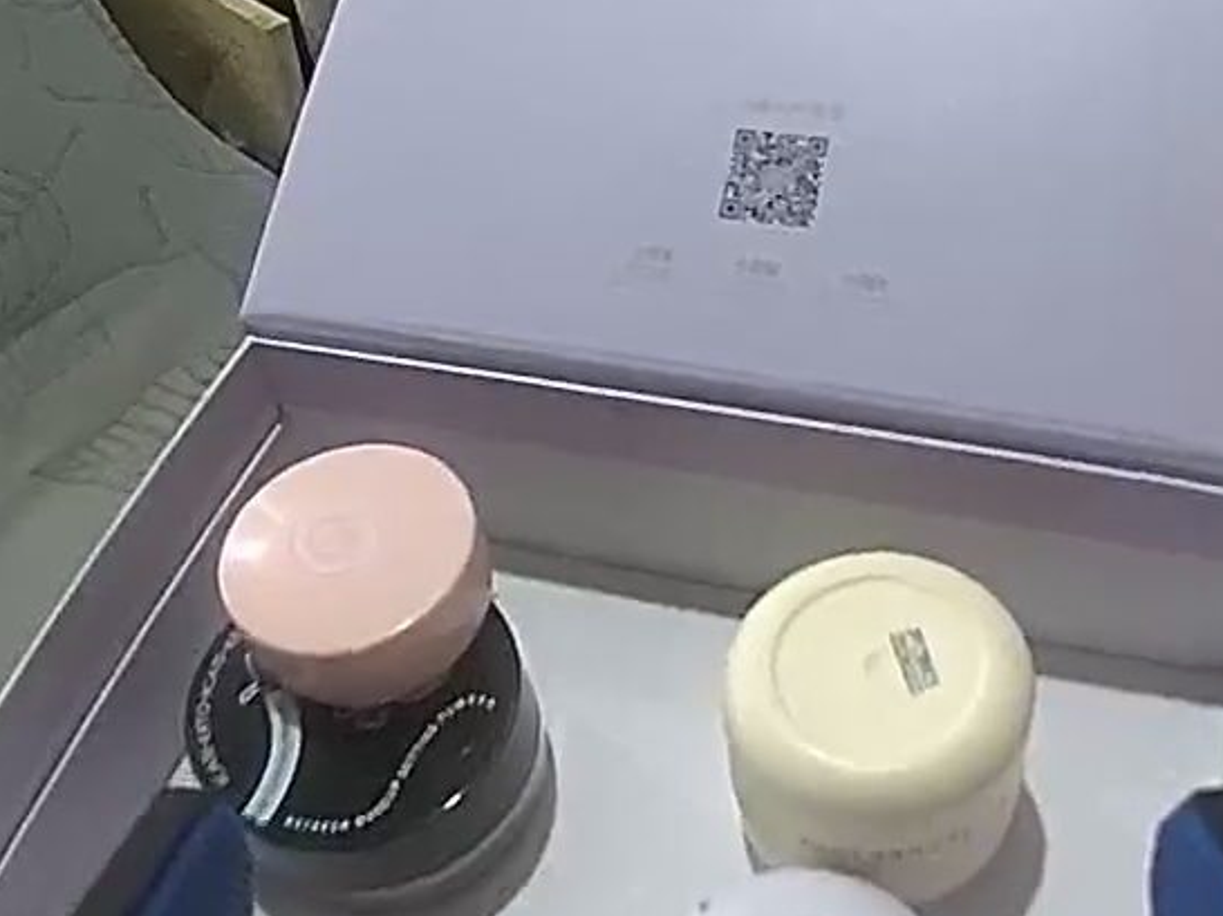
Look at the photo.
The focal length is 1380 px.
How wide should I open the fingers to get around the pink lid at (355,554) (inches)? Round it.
2 inches
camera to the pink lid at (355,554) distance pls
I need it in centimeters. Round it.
25 centimeters
